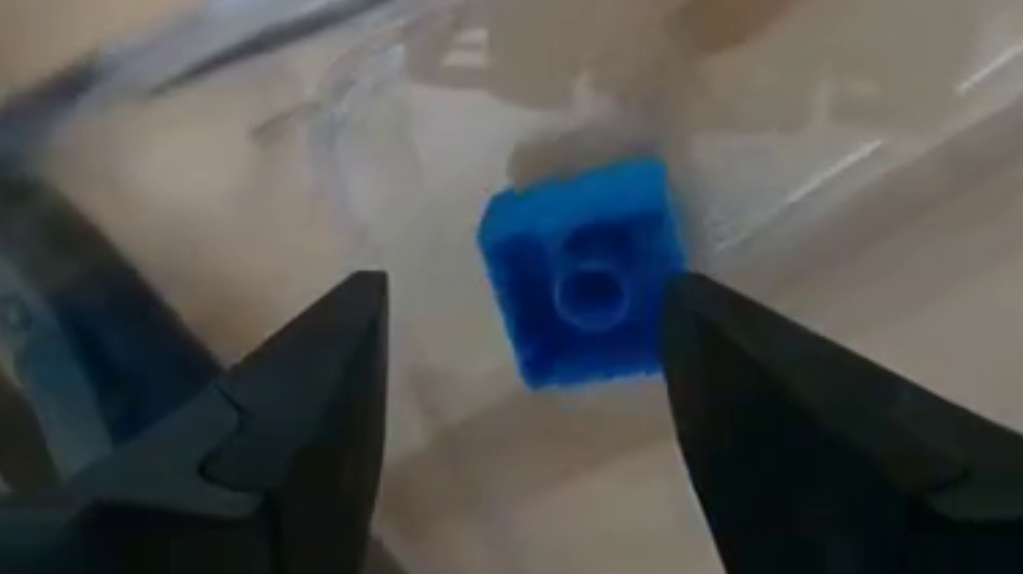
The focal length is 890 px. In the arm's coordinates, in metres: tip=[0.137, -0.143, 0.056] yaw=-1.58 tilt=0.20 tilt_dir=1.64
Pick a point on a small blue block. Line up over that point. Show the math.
Small blue block: pixel (581, 247)
Spot straight below the gripper: (556, 141)
Gap right in the image ≈ 0.006 m
Gap up in the image ≈ -0.009 m
Image right, in the arm's axes = (cos(yaw), sin(yaw)) = (cos(-1.58), sin(-1.58)) = (-0.009, -1.000)
Image up, in the arm's axes = (-sin(yaw), cos(yaw)) = (1.000, -0.009)
Move = gap right * image right + gap up * image up = 0.006 * (-0.009, -1.000) + (-0.009) * (1.000, -0.009) = (-0.009, -0.006) m
Goal = tip + move = (0.137, -0.143) + (-0.009, -0.006) = (0.128, -0.149) m
Length of the move = sqrt((-0.009)^2 + (-0.006)^2) = 0.011 m
Lined up before the move (within 0.02 m)? 0.011 < 0.02, so yes
